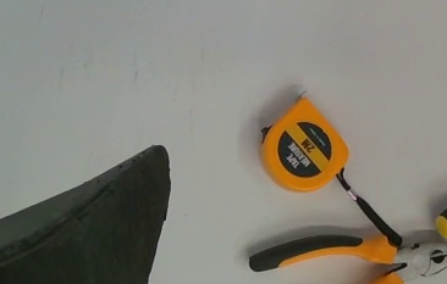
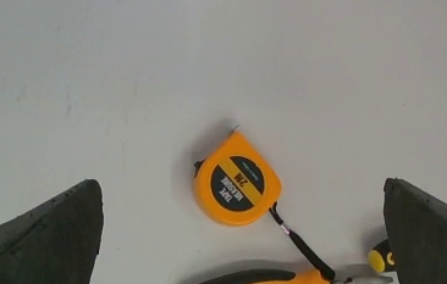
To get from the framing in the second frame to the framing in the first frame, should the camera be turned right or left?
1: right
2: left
2
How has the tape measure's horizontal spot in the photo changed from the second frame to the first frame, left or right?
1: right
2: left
1
